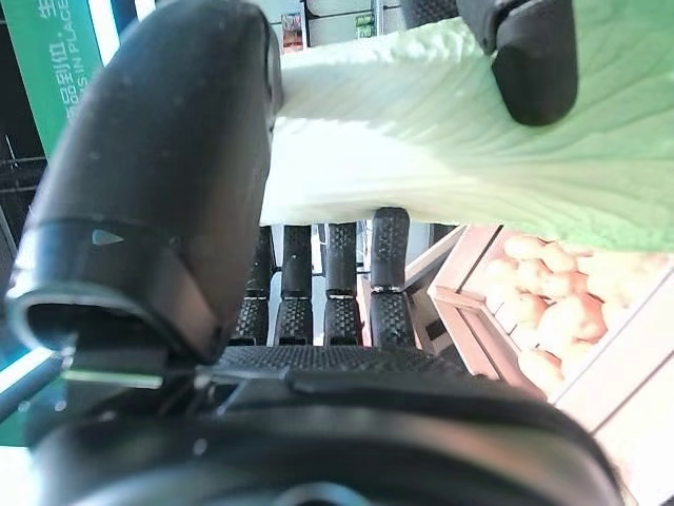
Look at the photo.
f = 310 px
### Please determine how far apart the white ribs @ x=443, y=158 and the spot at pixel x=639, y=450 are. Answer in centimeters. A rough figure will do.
approximately 53 centimeters

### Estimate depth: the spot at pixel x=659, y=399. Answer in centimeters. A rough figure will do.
approximately 37 centimeters

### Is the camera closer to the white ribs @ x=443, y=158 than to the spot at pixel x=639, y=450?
yes

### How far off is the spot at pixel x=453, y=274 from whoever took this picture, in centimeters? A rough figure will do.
approximately 77 centimeters

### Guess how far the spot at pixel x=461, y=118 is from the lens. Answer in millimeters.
approximately 111 millimeters

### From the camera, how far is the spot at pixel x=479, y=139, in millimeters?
approximately 111 millimeters

